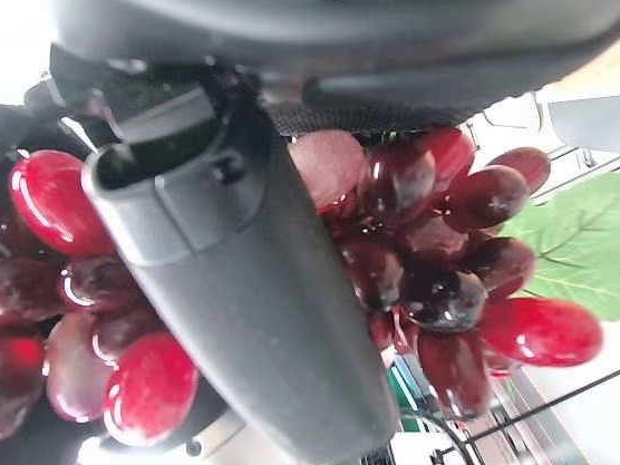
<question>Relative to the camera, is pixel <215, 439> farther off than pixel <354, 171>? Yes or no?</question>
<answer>Yes.</answer>
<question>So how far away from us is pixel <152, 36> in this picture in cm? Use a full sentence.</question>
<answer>Pixel <152, 36> has a depth from the camera of 4.9 cm.</answer>
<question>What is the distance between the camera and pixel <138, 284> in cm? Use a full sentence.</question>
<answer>Along the camera's viewing axis, pixel <138, 284> is 9.9 cm out.</answer>
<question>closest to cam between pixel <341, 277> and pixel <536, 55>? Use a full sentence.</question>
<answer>Of pixel <341, 277> and pixel <536, 55>, nearest the camera position is pixel <536, 55>.</answer>
